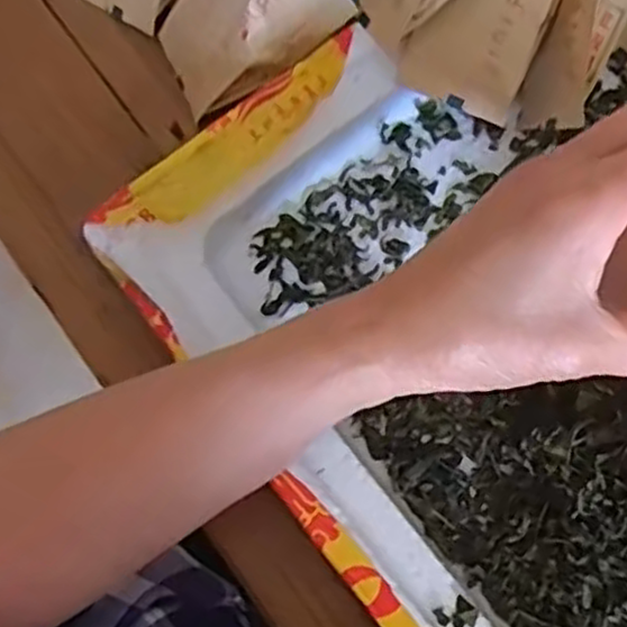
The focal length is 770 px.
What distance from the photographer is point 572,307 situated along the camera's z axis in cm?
23.5

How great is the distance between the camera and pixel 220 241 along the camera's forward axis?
1.147 ft

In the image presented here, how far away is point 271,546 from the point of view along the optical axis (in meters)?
0.345

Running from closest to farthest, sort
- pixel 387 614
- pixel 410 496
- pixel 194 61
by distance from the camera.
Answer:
pixel 387 614
pixel 410 496
pixel 194 61

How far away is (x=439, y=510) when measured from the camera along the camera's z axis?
0.315m

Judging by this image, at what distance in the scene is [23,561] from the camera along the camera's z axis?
0.288 metres

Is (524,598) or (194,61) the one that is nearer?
(524,598)

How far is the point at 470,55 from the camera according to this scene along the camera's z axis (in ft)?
1.085

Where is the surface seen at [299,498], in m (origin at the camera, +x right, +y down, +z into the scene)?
(-0.004, 0.072, 0.303)

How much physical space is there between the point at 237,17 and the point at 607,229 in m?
0.204

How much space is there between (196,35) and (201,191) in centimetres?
9.2

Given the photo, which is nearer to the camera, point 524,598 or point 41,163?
point 524,598

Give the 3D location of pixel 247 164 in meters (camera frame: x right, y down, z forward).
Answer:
(-0.025, -0.063, 0.340)

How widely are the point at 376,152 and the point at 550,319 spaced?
15.6 cm

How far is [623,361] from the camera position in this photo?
0.790ft

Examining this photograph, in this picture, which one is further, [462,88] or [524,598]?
[462,88]

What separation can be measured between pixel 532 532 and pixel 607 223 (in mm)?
137

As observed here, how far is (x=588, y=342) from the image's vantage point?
0.780ft

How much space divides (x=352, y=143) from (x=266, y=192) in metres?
0.046

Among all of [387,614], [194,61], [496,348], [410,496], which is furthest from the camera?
[194,61]

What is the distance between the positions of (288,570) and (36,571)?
0.337 ft

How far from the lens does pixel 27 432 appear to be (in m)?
0.300

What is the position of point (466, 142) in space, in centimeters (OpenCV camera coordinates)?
(7.3, -8.1, 35.8)
